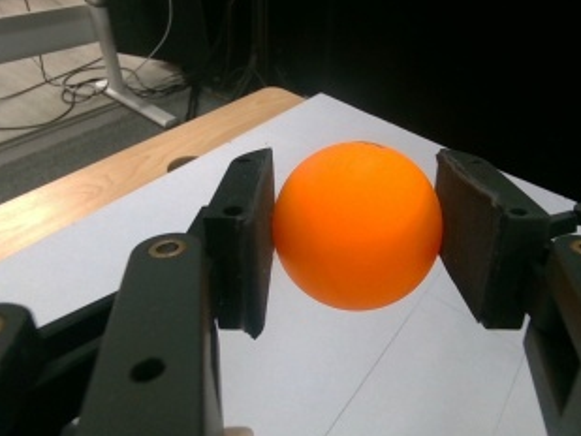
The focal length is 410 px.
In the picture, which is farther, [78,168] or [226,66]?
[226,66]

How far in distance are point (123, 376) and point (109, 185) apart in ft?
1.558

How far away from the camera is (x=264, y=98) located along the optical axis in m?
0.663

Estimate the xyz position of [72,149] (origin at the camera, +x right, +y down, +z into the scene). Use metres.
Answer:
(-0.850, -0.270, 1.679)

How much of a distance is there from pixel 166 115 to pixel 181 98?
0.252 metres

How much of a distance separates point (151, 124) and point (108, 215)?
1.555 metres

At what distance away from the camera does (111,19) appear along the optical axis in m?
1.902

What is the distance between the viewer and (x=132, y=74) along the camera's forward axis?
7.123 ft

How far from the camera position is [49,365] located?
69 millimetres

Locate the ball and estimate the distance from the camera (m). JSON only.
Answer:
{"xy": [358, 222], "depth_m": 0.093}

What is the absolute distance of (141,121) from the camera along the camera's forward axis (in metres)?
1.871

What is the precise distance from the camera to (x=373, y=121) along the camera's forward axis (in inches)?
23.02

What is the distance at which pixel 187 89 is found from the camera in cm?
211.8

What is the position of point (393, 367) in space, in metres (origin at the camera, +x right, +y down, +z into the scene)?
(0.079, 0.114, 0.304)

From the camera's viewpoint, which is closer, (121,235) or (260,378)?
(260,378)

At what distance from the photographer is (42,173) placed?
5.094 ft

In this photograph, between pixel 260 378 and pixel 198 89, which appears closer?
pixel 260 378

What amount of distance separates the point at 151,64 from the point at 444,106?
66.47 inches
